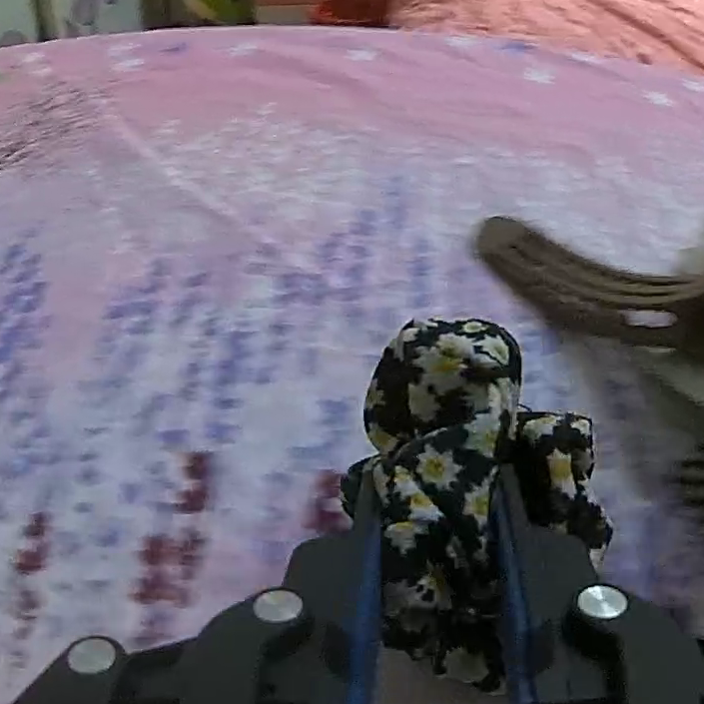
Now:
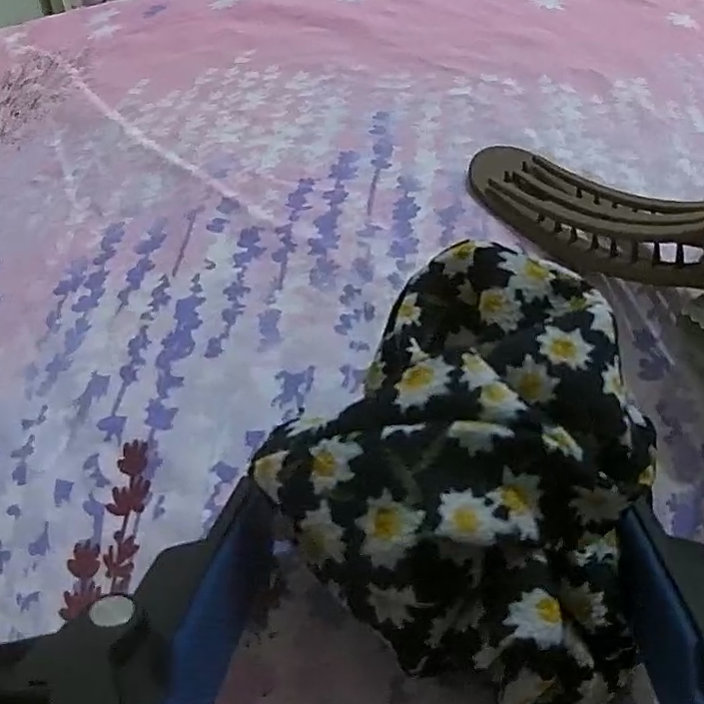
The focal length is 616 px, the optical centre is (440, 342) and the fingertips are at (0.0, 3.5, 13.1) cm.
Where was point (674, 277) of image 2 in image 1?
[642, 337]
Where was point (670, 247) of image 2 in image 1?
[640, 313]
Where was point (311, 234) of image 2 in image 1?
[341, 283]
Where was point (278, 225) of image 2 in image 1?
[312, 273]
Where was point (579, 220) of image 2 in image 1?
[565, 286]
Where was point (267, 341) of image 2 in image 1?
[308, 372]
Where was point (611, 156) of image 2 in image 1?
[592, 229]
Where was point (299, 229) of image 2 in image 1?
[331, 278]
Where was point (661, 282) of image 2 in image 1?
[632, 341]
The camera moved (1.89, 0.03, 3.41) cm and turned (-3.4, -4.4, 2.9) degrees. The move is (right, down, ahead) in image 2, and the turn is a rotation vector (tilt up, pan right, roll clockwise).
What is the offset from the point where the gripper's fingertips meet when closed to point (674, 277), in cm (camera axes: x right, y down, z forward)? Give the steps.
Same point in image 1: (642, 337)
Lens distortion: too large to triangulate
Depth by eye ≈ 14.5 cm
Right of the camera ≈ 5.8 cm
Down from the camera ≈ -1.6 cm
From the fingertips = (right, down, depth) - fingertips = (5.8, -1.6, 14.5) - (0.0, 3.5, 13.1) = (5.8, -5.1, 1.4) cm
Between the fingers? no
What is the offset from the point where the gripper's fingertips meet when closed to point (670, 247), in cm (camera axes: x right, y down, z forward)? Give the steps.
Same point in image 1: (640, 313)
Lens distortion: too large to triangulate
Depth by eye ≈ 15.9 cm
Right of the camera ≈ 6.3 cm
Down from the camera ≈ -2.6 cm
From the fingertips = (right, down, depth) - fingertips = (6.3, -2.6, 15.9) - (0.0, 3.5, 13.1) = (6.3, -6.1, 2.8) cm
Between the fingers? no
